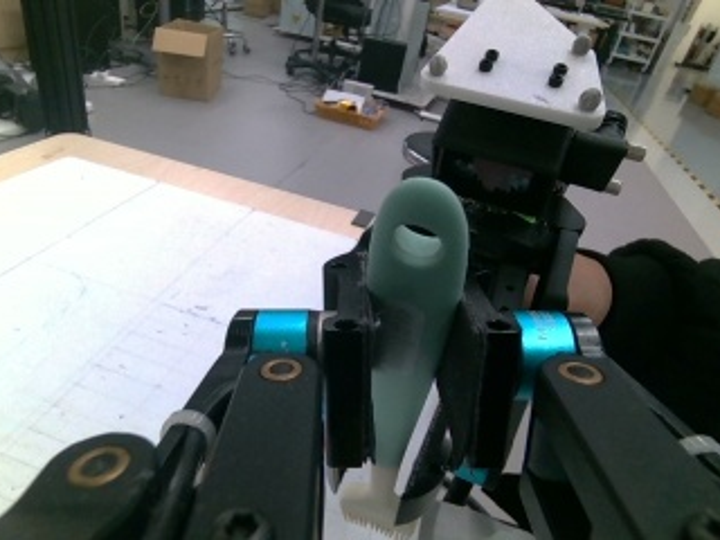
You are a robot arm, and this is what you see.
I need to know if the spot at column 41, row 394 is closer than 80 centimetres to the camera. yep
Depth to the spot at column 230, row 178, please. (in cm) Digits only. 64.7
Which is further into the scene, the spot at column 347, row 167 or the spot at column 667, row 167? spot at column 667, row 167
